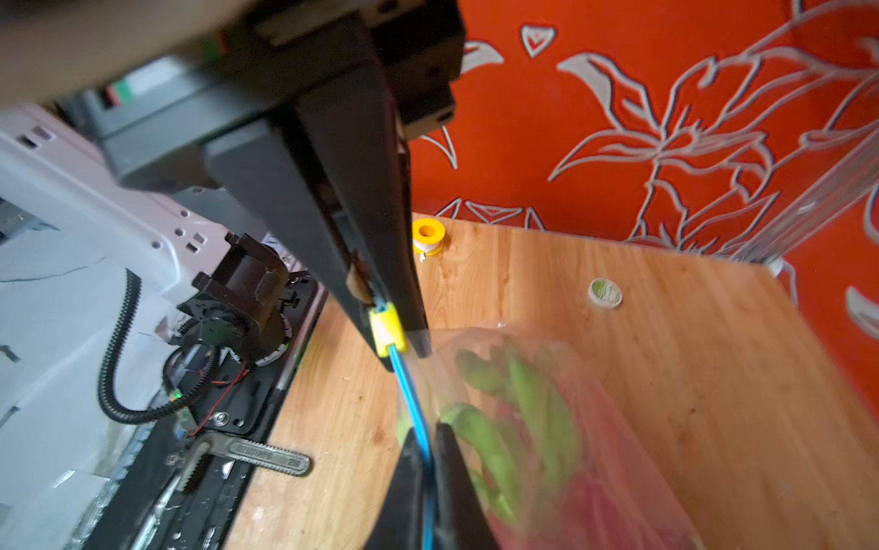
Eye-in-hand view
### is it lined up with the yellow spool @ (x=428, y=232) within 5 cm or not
Nope

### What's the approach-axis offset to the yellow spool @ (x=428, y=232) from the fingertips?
Roughly 0.426 m

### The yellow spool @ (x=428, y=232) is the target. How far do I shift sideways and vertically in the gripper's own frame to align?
Left by 0.007 m and down by 0.092 m

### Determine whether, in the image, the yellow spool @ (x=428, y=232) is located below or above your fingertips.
Above

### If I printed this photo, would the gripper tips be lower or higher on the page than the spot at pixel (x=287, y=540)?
Higher

